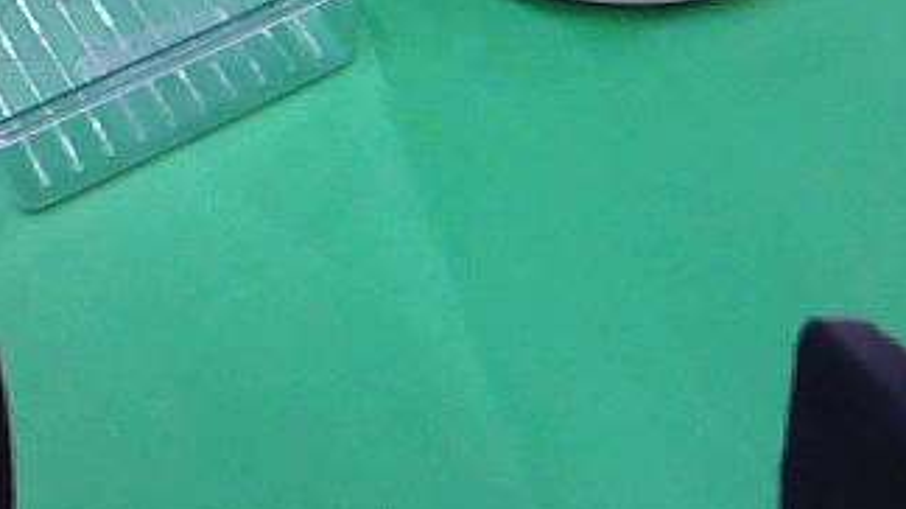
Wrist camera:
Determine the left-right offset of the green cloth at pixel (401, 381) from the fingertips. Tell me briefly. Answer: Probably 0.6 cm right.
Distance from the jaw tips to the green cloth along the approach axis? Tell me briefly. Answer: Approximately 23.3 cm.
